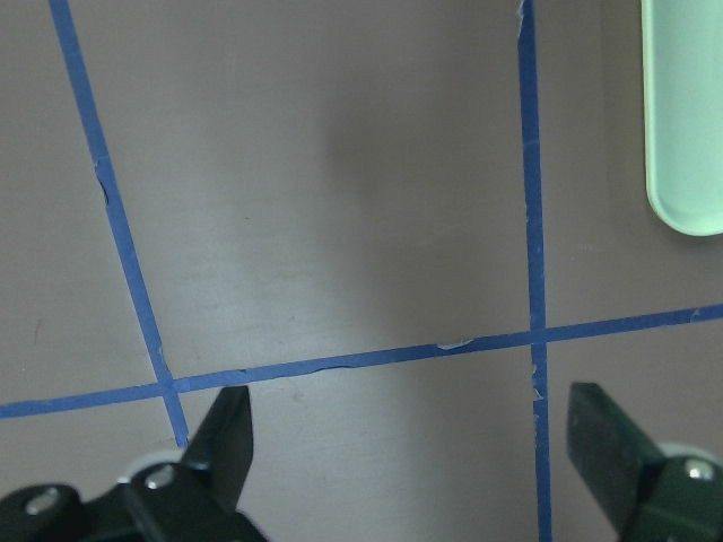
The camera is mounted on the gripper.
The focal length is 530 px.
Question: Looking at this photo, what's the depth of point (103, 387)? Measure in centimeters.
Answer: About 33.8 cm

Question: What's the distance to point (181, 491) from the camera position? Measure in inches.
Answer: About 3.7 in

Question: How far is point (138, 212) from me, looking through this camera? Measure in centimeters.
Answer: About 30.5 cm

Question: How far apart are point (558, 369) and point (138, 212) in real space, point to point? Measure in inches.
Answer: About 10.9 in

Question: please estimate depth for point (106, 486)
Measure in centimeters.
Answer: About 36.1 cm

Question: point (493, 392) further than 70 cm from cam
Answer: Nope

